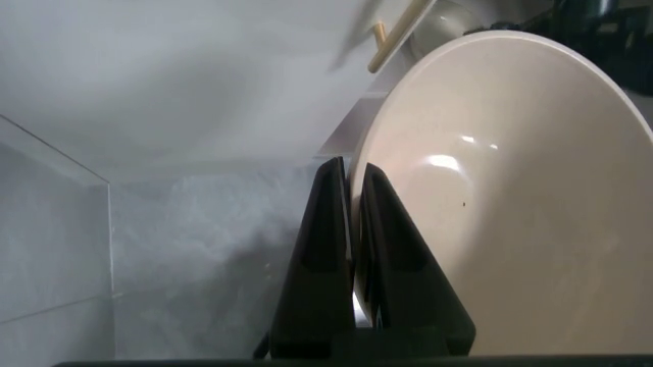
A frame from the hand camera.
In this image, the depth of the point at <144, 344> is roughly 71 centimetres.
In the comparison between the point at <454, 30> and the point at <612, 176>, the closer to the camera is the point at <612, 176>.
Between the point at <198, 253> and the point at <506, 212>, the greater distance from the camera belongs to the point at <198, 253>.
